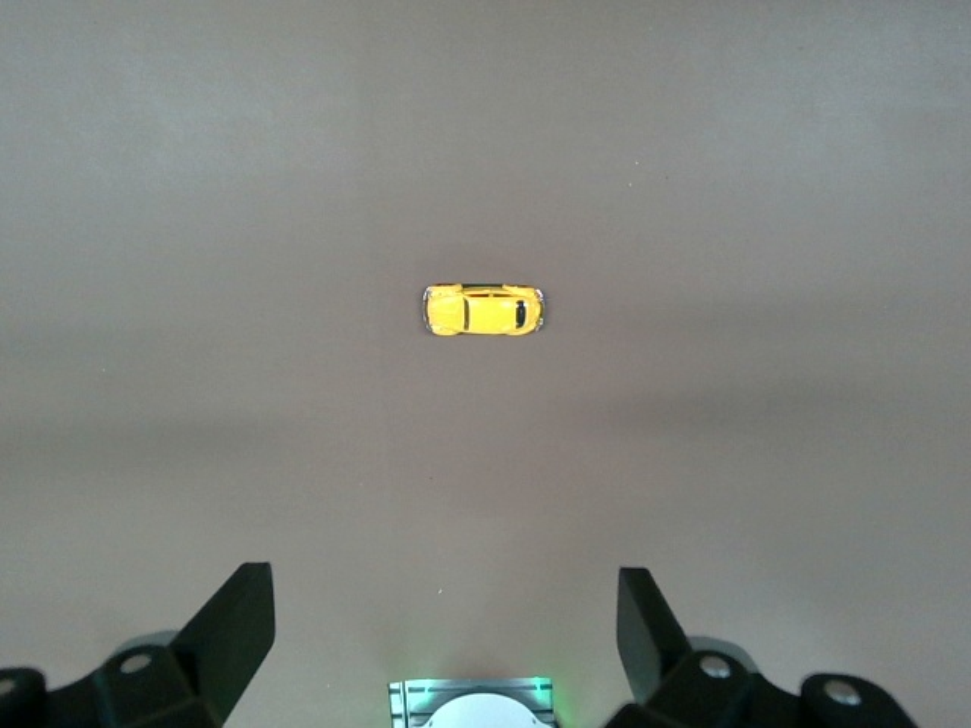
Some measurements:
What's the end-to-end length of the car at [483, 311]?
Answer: roughly 0.111 meters
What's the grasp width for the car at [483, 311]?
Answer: roughly 0.046 meters
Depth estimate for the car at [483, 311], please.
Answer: roughly 0.531 meters
